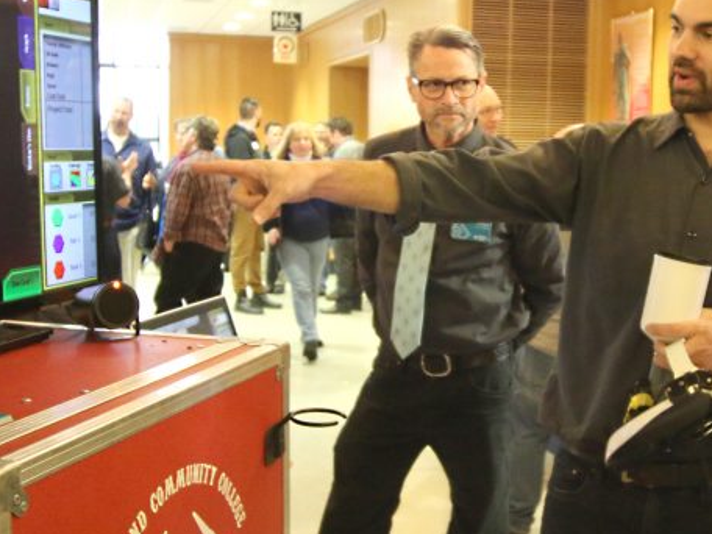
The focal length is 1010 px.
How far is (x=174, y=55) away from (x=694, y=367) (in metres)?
16.0

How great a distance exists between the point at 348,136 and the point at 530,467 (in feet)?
20.4

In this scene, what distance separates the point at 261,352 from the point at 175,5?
12.1m

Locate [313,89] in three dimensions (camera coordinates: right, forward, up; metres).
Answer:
(-0.61, 14.78, 2.59)

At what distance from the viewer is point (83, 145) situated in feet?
5.23

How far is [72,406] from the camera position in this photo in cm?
121

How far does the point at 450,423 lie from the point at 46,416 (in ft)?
4.35

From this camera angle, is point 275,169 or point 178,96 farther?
point 178,96

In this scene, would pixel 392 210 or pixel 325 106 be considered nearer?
pixel 392 210

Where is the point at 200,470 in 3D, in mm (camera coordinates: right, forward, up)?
(-210, 1410, -278)

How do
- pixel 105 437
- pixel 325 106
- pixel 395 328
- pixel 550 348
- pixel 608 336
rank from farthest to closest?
pixel 325 106 → pixel 550 348 → pixel 395 328 → pixel 608 336 → pixel 105 437

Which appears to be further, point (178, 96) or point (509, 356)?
point (178, 96)

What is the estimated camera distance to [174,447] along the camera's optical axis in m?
1.34

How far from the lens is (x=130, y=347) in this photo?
1551 mm

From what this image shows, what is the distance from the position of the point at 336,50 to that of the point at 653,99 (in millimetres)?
6276

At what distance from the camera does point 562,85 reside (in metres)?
8.73

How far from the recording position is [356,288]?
332 inches

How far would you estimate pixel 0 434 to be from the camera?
110 centimetres

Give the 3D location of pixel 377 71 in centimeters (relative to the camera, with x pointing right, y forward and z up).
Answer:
(24, 1109, 216)

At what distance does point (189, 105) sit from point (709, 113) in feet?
51.5

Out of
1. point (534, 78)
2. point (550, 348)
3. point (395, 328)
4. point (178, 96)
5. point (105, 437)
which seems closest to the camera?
point (105, 437)

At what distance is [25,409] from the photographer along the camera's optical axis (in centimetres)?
121

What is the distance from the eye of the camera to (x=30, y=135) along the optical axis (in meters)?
1.46
